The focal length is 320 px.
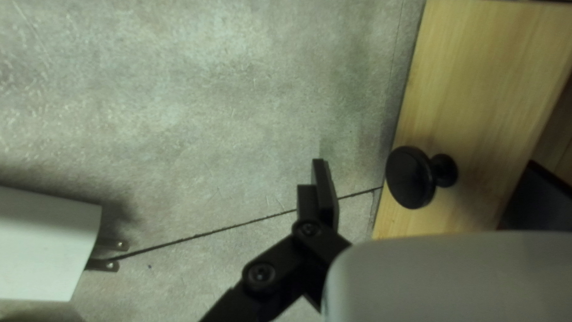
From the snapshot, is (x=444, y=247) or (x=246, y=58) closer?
(x=444, y=247)

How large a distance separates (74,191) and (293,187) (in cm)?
10.8

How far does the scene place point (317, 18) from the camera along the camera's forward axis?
5.75 inches

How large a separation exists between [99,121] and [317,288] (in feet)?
0.354

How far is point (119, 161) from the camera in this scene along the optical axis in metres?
0.141

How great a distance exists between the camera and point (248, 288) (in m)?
0.093

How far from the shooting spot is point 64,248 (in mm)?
124

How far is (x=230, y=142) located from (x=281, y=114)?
29 millimetres

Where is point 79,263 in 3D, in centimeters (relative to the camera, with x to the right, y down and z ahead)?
(-8.4, 4.1, 12.9)

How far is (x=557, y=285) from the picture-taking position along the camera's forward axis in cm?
6.8

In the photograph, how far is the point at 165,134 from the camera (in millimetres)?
144

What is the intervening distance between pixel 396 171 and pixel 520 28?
0.083m

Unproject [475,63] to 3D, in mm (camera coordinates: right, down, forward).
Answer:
(84, -44, 141)

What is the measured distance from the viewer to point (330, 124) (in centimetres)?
17.7

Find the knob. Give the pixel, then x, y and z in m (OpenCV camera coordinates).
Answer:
(413,183), at (0.067, 0.012, 0.167)

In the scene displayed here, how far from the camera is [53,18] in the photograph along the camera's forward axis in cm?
11.0

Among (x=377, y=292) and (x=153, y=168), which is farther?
(x=153, y=168)

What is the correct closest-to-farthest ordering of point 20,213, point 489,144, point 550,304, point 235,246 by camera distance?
point 550,304 → point 20,213 → point 489,144 → point 235,246
